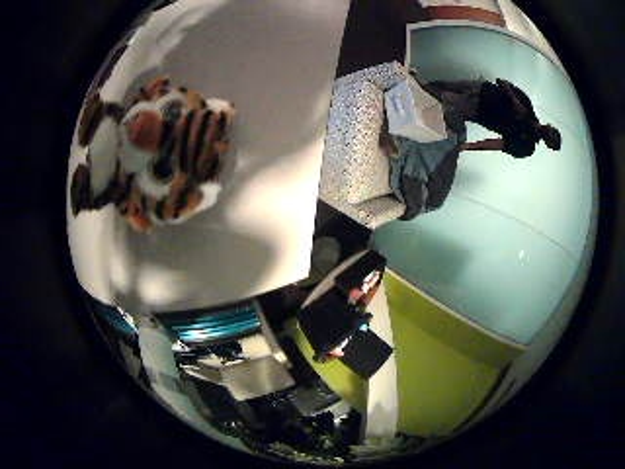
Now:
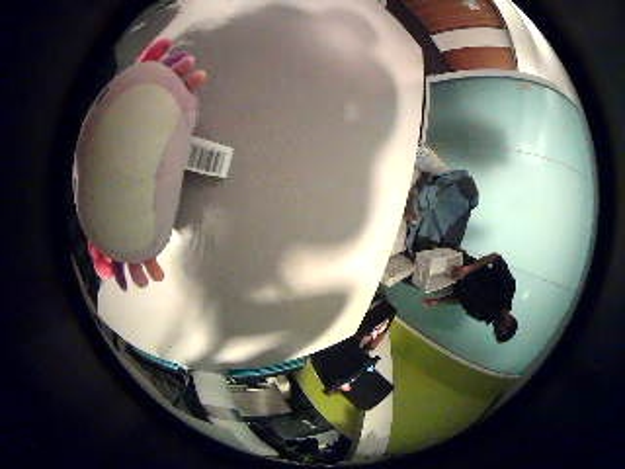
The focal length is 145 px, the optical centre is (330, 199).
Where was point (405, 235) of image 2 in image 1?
[386, 172]
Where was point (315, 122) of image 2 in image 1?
out of view
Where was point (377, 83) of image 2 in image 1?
out of view
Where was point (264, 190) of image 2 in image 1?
out of view
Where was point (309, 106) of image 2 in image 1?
out of view
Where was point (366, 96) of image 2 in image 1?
out of view
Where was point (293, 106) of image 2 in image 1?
out of view
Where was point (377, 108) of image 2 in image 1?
out of view
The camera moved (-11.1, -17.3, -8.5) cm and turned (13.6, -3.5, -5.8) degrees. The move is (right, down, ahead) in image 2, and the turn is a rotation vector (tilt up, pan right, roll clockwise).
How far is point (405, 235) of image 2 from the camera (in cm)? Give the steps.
Match in image 1: (386, 172)
Lens distortion: too large to triangulate
Depth ≈ 96.8 cm
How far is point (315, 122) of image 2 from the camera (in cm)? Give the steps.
Match in image 1: out of view, so can't triangulate
Depth ≈ 14.0 cm
